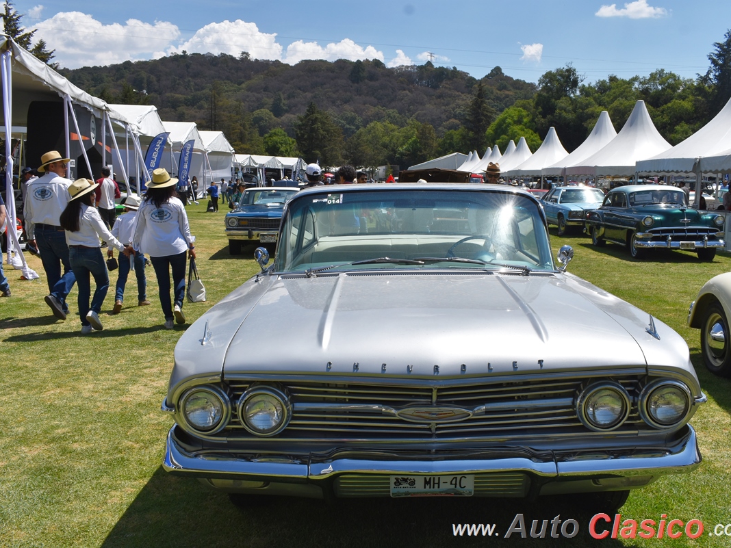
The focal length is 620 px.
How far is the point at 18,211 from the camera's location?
18.8m

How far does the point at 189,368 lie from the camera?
2.67 meters

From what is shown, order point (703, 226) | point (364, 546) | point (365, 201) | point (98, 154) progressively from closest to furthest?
1. point (364, 546)
2. point (365, 201)
3. point (703, 226)
4. point (98, 154)

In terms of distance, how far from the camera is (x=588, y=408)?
2.61 meters

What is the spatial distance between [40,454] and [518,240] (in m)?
3.46

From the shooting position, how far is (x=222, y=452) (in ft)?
8.73

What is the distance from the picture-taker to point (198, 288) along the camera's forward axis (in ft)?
23.4

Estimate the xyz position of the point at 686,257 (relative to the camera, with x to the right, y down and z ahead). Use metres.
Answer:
(8.00, -0.41, 15.40)

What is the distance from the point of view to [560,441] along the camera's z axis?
2.63 metres

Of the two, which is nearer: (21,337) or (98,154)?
(21,337)

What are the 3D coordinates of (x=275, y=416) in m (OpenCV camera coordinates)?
(-0.37, 0.60, 2.61)

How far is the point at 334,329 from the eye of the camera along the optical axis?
9.06 ft

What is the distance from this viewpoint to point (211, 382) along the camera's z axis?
103 inches

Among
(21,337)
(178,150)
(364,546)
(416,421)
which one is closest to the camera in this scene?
(416,421)

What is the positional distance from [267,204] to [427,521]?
44.7 feet

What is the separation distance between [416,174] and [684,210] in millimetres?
6623

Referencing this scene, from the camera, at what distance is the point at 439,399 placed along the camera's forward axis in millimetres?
2577

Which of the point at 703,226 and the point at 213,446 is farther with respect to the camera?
the point at 703,226

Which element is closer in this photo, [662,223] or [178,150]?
[662,223]

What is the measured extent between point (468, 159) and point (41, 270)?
67.1m

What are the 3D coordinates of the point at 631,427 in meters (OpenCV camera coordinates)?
(1.15, 0.66, 2.66)

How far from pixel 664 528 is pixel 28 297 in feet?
30.1

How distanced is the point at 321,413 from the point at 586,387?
112 centimetres
